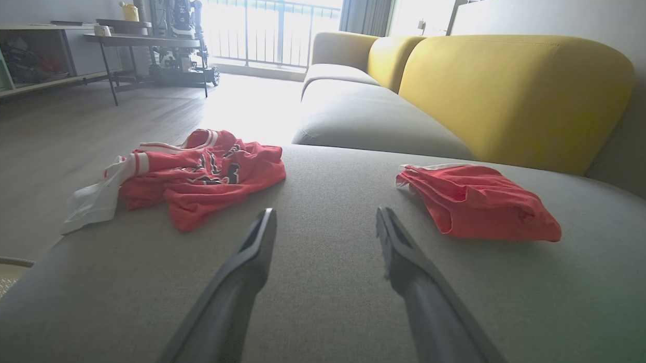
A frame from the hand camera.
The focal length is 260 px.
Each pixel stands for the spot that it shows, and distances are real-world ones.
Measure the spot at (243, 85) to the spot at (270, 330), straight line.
115.7 inches
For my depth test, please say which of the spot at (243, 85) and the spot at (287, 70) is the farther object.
the spot at (287, 70)
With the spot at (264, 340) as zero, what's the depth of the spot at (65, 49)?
55.3 inches
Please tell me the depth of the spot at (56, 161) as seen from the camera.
41.7 inches
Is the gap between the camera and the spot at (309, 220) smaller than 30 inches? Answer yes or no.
yes
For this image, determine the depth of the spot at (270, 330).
8.4 inches
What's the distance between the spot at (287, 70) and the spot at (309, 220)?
136.4 inches
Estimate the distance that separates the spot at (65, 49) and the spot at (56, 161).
45.5 inches
